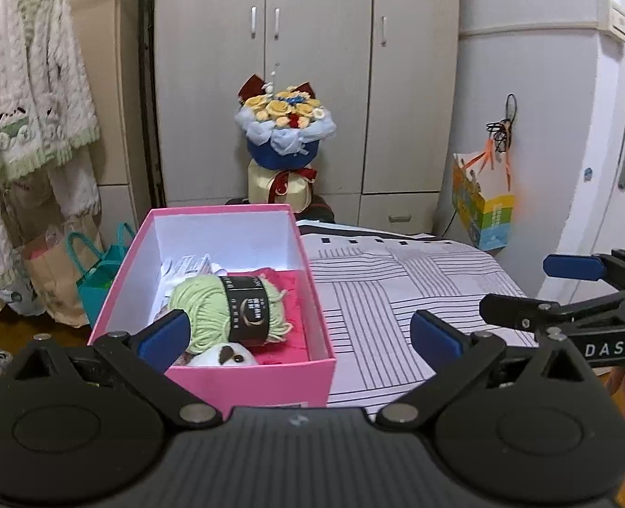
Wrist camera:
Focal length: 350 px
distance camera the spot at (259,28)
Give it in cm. 89.4
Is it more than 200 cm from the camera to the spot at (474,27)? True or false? false
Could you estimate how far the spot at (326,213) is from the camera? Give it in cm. 108.2
